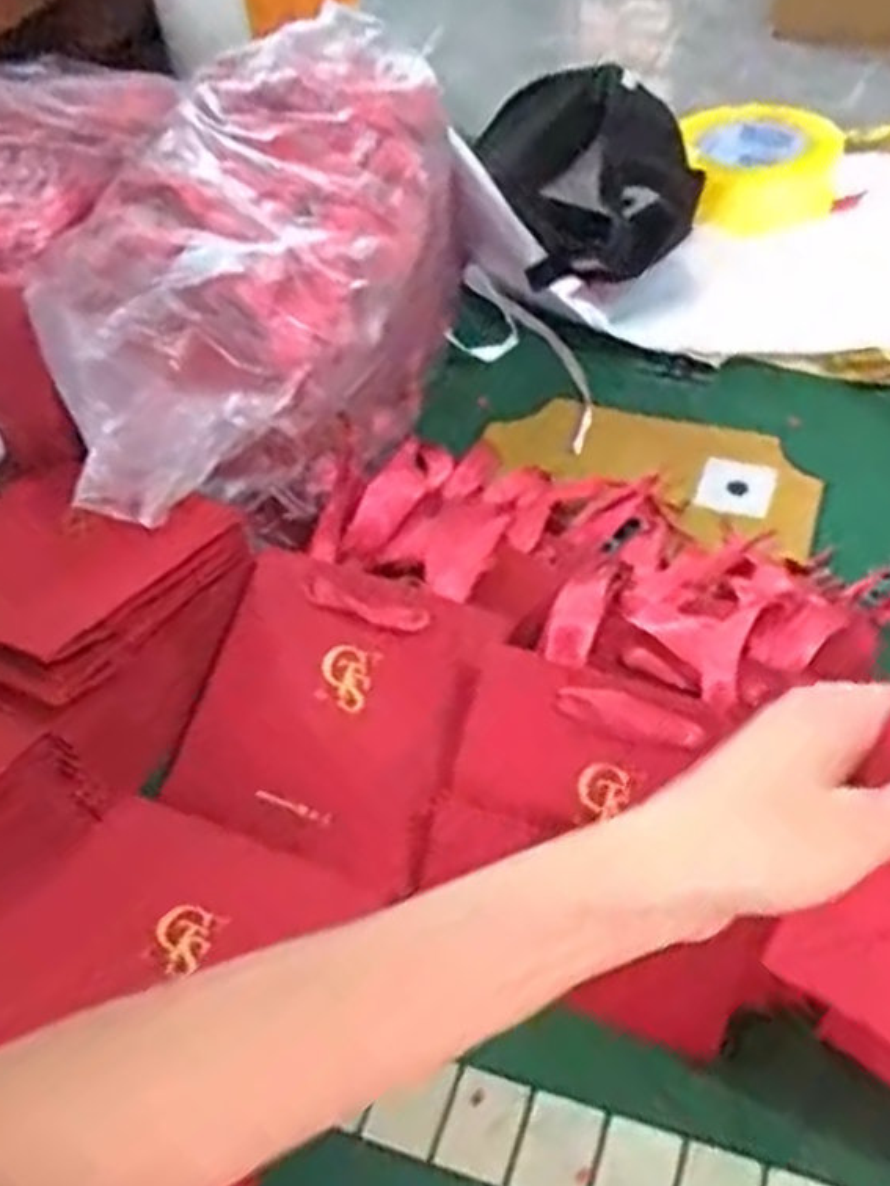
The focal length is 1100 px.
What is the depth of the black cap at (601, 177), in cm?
80.0
